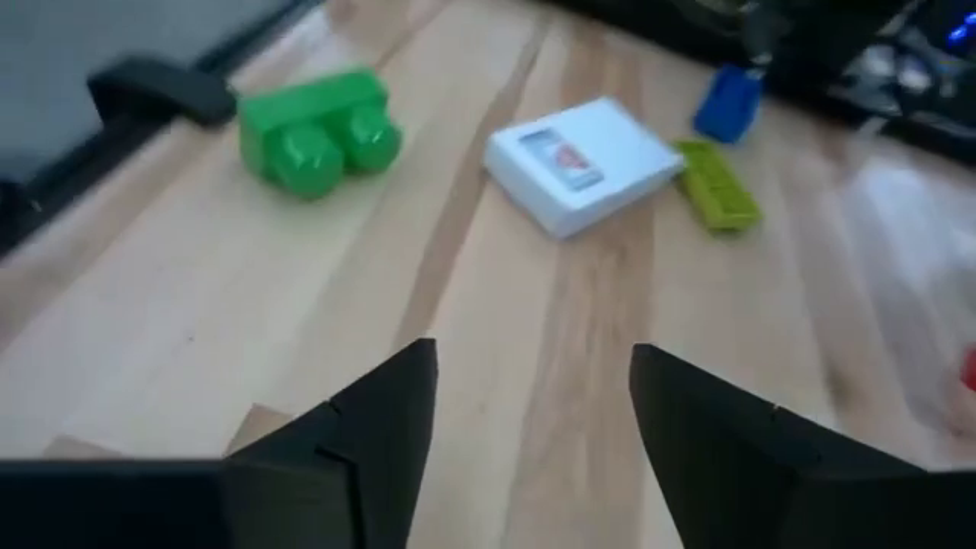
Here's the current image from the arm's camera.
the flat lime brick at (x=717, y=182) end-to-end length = 0.07 m.
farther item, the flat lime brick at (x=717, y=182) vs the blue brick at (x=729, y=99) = The blue brick.
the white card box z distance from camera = 0.25 m.
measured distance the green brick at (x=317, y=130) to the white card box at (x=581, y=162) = 0.13 m.
